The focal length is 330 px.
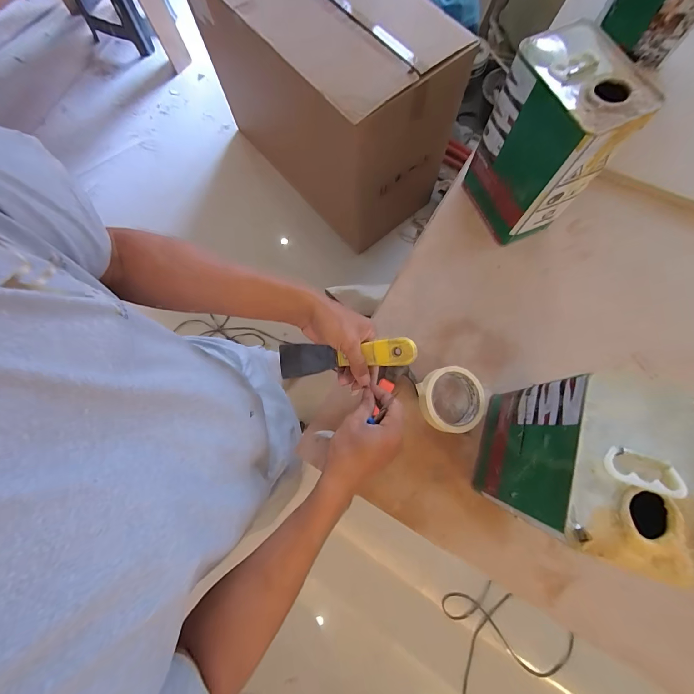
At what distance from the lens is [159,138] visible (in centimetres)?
161.4

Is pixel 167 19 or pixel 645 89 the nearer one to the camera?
pixel 645 89

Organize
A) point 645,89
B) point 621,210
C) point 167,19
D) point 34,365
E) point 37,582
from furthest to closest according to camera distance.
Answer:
point 167,19 → point 621,210 → point 645,89 → point 34,365 → point 37,582

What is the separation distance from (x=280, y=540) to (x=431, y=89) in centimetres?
110.0

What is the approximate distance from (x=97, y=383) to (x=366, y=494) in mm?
386

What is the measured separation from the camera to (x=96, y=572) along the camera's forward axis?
0.164m

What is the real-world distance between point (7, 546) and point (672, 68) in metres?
1.104

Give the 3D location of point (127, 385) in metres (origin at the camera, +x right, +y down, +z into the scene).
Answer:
(-0.148, 0.026, 0.220)

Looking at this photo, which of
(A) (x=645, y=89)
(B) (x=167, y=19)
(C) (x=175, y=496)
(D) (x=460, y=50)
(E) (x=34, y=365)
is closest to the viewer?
(E) (x=34, y=365)

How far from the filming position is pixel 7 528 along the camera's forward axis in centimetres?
14.3

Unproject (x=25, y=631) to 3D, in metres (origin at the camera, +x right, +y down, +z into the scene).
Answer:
(-0.132, 0.117, 0.135)

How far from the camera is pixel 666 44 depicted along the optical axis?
598 mm

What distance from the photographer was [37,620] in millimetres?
139

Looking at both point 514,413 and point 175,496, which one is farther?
point 514,413

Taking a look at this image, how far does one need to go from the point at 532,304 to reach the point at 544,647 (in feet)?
3.634

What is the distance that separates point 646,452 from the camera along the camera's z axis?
11.07 inches

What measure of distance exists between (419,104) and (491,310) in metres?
0.736

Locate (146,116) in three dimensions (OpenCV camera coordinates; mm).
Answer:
(-1001, -1149, 1632)

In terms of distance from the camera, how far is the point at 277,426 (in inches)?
20.81

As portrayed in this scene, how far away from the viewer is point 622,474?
0.274 m

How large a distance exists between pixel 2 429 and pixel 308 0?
51.66 inches

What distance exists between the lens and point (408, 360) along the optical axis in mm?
393

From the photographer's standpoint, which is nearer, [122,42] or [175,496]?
[175,496]
